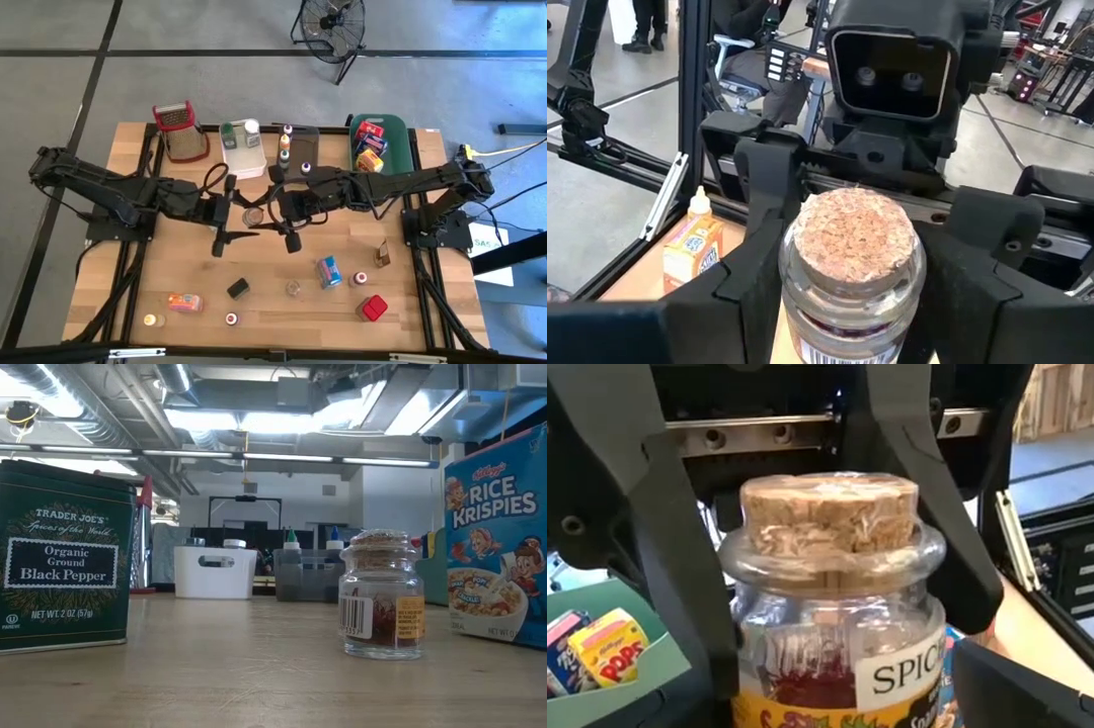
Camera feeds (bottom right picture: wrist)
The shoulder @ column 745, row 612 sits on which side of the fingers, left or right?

left

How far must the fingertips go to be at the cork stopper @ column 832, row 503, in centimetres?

6.0 cm

